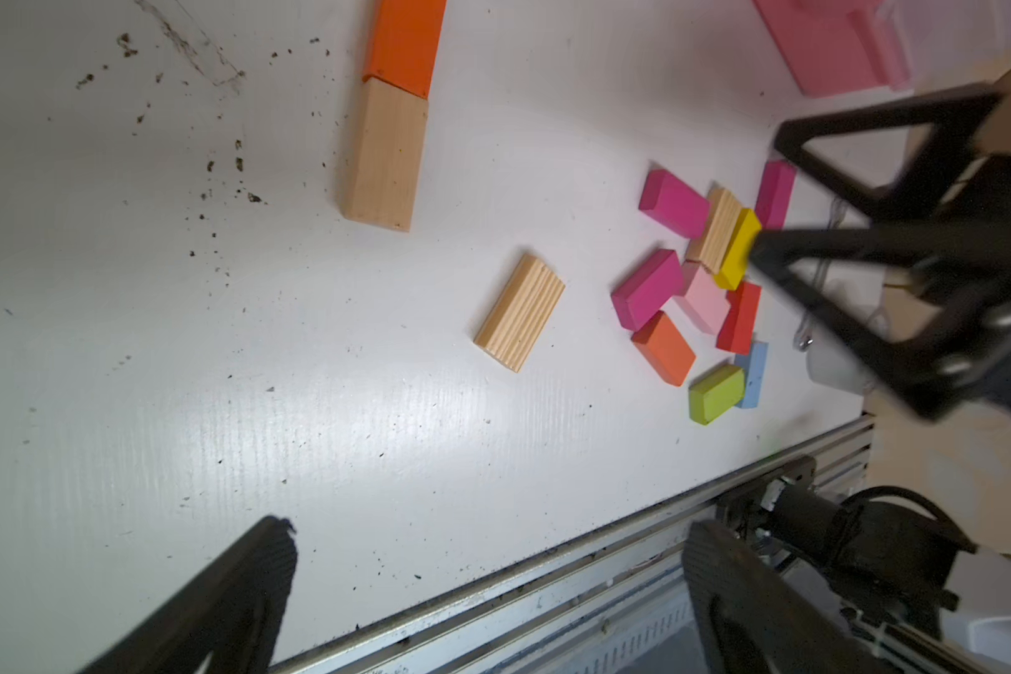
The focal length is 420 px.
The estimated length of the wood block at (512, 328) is 61 mm.
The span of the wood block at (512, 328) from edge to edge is 32 mm.
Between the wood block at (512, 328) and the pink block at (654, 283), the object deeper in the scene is the pink block.
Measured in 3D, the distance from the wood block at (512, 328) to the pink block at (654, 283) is 120 mm.
